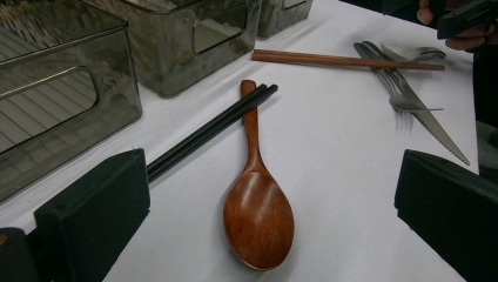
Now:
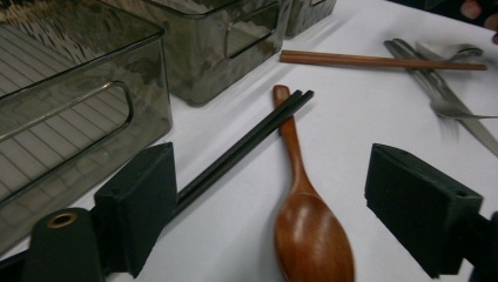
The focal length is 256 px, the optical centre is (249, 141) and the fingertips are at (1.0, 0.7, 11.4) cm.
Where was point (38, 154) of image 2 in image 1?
[3, 128]
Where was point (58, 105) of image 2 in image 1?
[20, 84]
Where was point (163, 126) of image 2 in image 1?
[133, 113]
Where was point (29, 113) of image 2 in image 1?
out of view
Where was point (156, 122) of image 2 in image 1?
[126, 110]
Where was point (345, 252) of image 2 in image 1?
[288, 221]
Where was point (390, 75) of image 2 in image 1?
[356, 74]
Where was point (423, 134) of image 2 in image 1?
[379, 125]
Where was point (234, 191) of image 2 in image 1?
[194, 171]
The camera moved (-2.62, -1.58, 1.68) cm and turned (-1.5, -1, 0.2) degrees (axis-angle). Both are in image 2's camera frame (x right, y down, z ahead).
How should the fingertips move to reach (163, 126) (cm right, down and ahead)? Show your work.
Match in image 1: (133, 113)
Lens distortion: small
With the camera's turn undone = (133, 113) rotated by (1.5, 1, -0.2) degrees = (138, 107)
Parallax in x = 138 - 163 = -25 px
Pixels from centre = 138 - 249 = -111 px
Depth = (focal length * move right - pixels from centre * move ahead) / parallax = (256 * (-2.62) - (-111) * 1.68) / (-25) = (-670.72 - (-186.48)) / (-25) = -484.24 / (-25) = 19.4 cm
Right of the camera = (x - centre x) * depth / focal length = (163 - 249) * 19.4 / 256 = -6.5 cm
Down from the camera = (y - centre y) * depth / focal length = (126 - 141) * 19.4 / 256 = -1.1 cm
From the fingertips = (right, down, depth) - fingertips = (-6.5, -1.1, 19.4) - (1.0, 0.7, 11.4) = (-7.5, -1.8, 8.0) cm
Between the fingers? no
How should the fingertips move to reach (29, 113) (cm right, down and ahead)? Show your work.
Match in image 1: out of view, so can't triangulate
Depth ≈ 10.4 cm
Right of the camera = (x - centre x) * depth / focal length = (29 - 249) * 10.4 / 256 = -8.9 cm
Down from the camera = (y - centre y) * depth / focal length = (113 - 141) * 10.4 / 256 = -1.1 cm
From the fingertips = (right, down, depth) - fingertips = (-8.9, -1.1, 10.4) - (1.0, 0.7, 11.4) = (-9.9, -1.8, -1.0) cm
Between the fingers? no
